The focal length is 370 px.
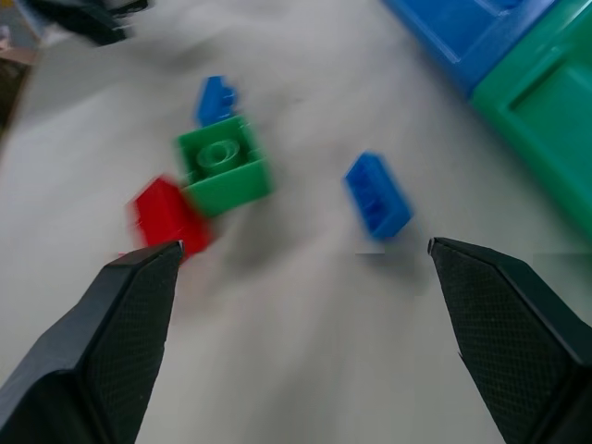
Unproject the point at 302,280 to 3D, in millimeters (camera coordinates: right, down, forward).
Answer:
(5, 23, 140)

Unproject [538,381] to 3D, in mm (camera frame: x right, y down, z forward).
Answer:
(42, 27, 62)

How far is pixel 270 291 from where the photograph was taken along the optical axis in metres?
0.14

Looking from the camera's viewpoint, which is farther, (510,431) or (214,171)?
(214,171)

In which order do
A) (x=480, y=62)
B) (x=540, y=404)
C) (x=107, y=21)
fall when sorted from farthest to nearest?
(x=107, y=21) → (x=480, y=62) → (x=540, y=404)

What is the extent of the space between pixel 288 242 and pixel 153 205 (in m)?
0.06

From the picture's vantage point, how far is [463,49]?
5.10 inches

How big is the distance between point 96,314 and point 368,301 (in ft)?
0.31

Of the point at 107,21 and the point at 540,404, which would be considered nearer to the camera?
the point at 540,404

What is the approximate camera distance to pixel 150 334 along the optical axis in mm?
77

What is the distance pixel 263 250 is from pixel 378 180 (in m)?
0.05

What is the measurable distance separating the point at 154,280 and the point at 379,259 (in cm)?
8.8

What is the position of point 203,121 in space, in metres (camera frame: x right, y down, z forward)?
(-0.042, -0.048, 0.177)

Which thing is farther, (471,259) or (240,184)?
(240,184)

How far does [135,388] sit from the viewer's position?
0.07 metres

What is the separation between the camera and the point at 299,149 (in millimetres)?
176

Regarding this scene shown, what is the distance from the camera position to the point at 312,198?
161 mm

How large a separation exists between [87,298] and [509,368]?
0.261ft

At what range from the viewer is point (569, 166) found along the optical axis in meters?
0.10

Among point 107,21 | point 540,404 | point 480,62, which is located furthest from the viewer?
point 107,21

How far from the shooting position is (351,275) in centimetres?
13.8

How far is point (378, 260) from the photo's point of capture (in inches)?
5.51
